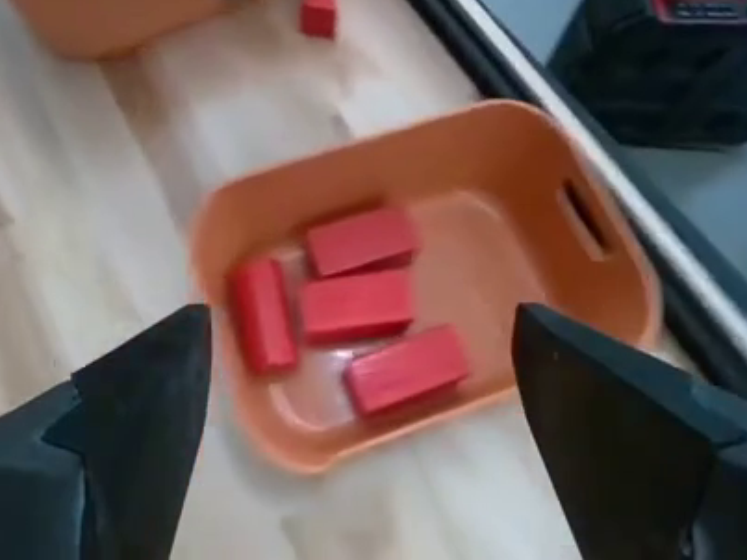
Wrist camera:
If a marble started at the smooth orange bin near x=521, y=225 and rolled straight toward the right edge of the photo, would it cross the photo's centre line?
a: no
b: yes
a: no
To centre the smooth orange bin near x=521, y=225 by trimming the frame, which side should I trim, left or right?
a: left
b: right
a: left
